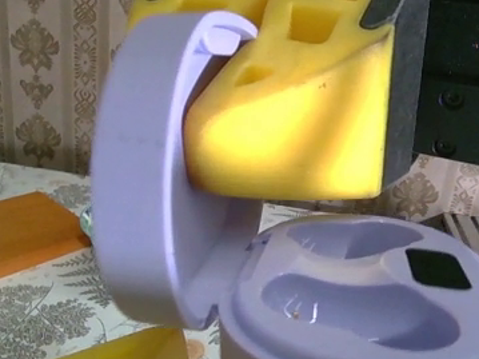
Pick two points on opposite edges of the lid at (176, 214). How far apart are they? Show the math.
Real size ≈ 4.6 cm
Edges: (171, 13), (179, 327)
Apparent size = √((179 − 171)² + (327 − 13)²) = 314 px
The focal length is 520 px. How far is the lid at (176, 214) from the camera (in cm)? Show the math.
Depth = focal length × real size ÷ apparent size = 520 × 4.6 ÷ 314 = 7.6 cm
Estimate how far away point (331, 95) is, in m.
0.08
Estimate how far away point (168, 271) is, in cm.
7.0
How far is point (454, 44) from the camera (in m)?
0.14
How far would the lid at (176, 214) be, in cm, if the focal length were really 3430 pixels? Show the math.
Depth = focal length × real size ÷ apparent size = 3430 × 4.6 ÷ 314 = 50.2 cm
